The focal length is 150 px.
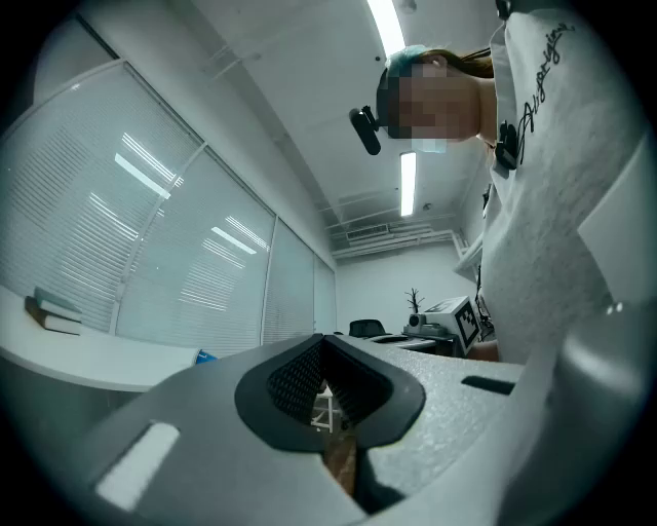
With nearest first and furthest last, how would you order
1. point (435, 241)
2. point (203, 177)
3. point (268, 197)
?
point (203, 177)
point (268, 197)
point (435, 241)

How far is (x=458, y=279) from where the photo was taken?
285.7 centimetres

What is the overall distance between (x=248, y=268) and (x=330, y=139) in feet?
6.813

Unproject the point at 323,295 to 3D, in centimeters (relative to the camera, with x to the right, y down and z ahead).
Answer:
(-6.5, 64.3, 286.3)

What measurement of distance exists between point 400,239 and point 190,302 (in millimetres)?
3576

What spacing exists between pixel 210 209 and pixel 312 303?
73.24 inches

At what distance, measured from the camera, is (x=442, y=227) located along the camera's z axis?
314.0cm

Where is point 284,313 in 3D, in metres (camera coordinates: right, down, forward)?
(-0.478, 0.596, 1.668)

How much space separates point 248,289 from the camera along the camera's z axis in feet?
4.183

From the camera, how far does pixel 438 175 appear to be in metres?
2.265

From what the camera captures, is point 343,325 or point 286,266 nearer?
point 286,266

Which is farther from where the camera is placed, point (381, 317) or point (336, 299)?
point (336, 299)

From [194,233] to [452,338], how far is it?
132.2cm

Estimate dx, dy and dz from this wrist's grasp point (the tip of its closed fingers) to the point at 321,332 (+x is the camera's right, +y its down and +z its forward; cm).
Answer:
(-10.1, 115.1, 237.3)

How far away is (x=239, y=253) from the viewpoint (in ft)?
4.085

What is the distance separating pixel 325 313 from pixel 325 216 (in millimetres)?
2110

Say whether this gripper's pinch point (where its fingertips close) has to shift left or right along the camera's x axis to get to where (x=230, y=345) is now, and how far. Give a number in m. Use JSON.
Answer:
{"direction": "left", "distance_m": 0.736}

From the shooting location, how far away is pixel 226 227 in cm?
113.9

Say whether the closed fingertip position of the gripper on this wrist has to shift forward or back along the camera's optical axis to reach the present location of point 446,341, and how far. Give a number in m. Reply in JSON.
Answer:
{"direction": "forward", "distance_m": 0.048}

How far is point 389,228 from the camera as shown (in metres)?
3.373

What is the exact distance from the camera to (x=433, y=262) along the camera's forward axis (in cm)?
320.1

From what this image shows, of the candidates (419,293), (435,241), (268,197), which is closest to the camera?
(268,197)

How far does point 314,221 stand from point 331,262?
3.414ft

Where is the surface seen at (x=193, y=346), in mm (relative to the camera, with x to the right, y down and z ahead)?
(-835, 535, 716)

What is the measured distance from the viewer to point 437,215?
123.64 inches

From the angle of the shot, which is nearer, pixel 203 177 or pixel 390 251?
pixel 203 177

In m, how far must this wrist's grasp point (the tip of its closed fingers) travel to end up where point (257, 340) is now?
1.442
